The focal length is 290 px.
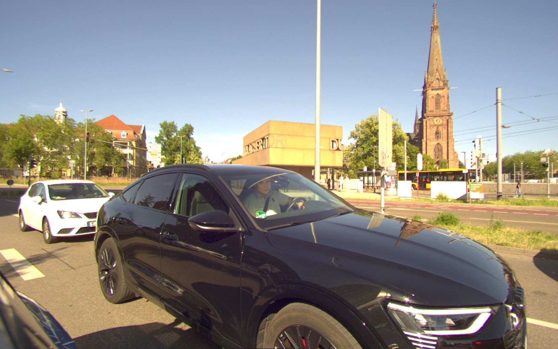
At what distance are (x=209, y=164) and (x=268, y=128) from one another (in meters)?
29.1

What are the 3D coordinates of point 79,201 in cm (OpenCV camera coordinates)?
(-478, 67, 712)

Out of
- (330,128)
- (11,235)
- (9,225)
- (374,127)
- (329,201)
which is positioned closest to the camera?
(329,201)

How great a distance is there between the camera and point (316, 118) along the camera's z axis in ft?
32.3

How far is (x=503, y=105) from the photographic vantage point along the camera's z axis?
60.8 feet

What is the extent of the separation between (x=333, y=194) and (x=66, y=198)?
8205 millimetres

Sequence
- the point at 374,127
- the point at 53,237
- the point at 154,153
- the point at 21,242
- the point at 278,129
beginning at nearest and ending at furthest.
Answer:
the point at 53,237 → the point at 21,242 → the point at 278,129 → the point at 154,153 → the point at 374,127

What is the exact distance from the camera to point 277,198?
141 inches

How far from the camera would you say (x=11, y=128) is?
77143 mm

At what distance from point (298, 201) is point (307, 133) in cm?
2959

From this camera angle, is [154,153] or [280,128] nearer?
[280,128]

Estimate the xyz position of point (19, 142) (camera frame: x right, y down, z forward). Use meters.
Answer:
(-58.59, -6.89, 66.57)

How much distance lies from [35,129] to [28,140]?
42.0 feet

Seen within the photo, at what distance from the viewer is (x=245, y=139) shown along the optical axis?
137ft

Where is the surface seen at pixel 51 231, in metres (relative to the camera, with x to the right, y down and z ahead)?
(-4.94, 1.24, 6.41)

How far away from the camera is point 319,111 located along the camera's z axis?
32.0ft

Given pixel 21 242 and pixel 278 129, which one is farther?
pixel 278 129

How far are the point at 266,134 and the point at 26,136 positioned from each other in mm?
79831

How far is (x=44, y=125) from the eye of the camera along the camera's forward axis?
78646 mm

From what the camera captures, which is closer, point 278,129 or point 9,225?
point 9,225

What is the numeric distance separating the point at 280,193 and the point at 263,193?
11.9 inches

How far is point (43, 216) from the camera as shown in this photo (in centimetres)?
658

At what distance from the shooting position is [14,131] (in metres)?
76.3
